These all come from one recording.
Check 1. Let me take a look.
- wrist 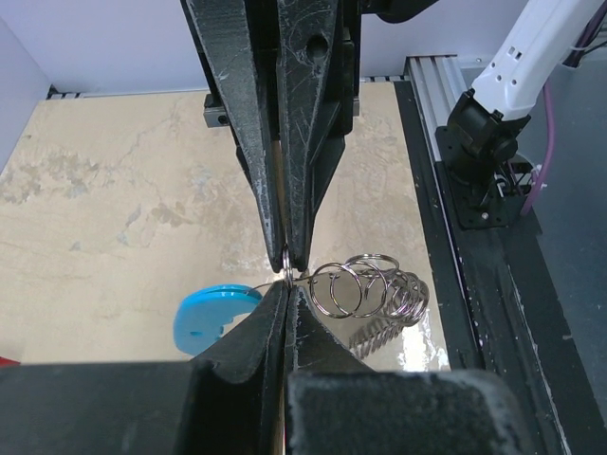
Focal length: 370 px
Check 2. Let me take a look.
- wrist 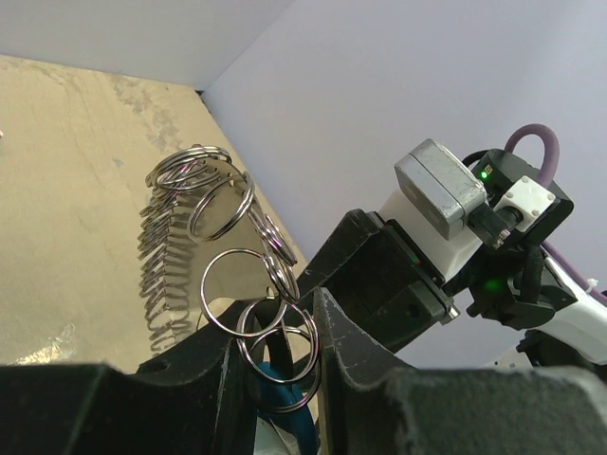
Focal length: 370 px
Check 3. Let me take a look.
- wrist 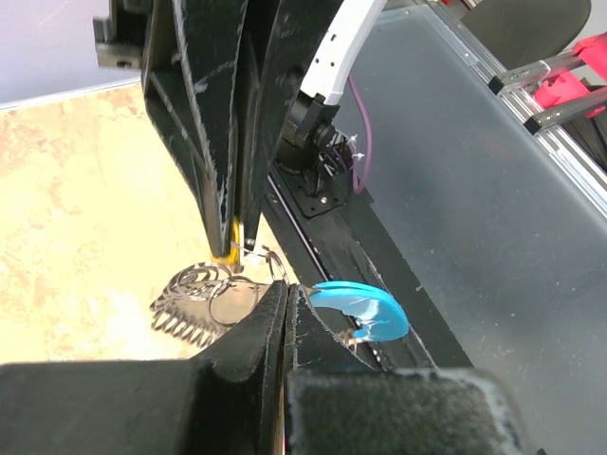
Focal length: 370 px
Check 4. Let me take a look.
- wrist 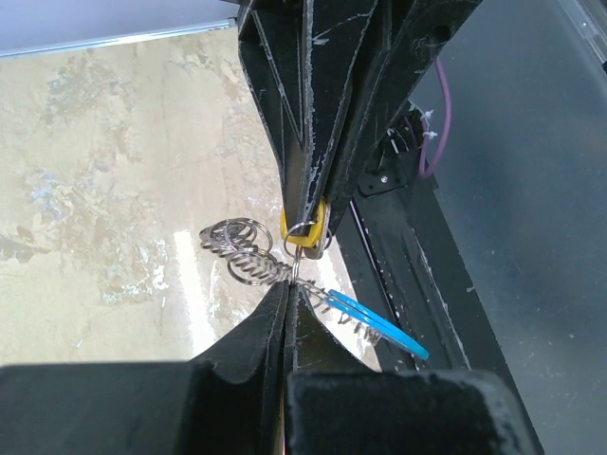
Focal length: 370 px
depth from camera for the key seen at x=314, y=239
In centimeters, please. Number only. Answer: 13.8
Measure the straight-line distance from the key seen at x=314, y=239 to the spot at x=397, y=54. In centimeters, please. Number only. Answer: 6.7
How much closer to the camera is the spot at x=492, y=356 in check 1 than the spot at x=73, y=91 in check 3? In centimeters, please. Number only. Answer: 13.3
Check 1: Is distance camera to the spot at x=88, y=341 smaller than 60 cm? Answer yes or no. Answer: Yes
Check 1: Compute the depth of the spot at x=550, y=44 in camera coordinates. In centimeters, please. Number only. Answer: 37.1
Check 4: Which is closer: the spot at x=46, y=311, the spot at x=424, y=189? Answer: spot at x=46, y=311
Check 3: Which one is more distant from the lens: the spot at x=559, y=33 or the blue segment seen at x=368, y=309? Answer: spot at x=559, y=33
